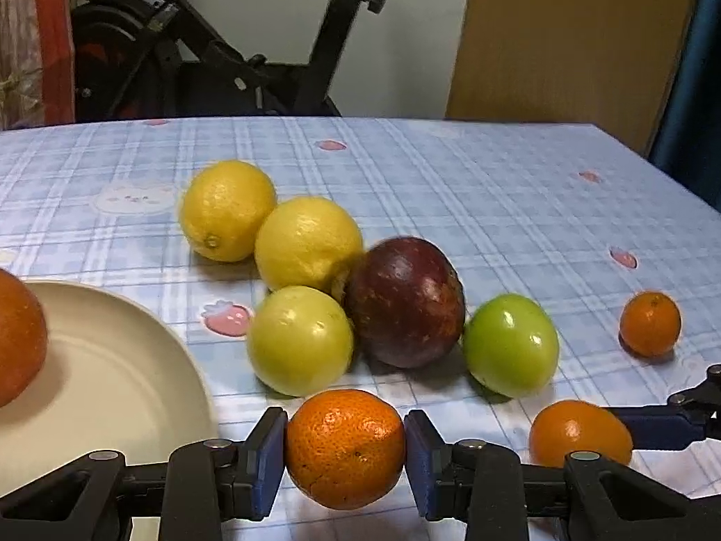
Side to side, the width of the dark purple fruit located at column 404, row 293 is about 48 millimeters.
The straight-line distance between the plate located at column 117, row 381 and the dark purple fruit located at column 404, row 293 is 124 millimeters.
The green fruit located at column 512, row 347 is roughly 42 millimeters across.
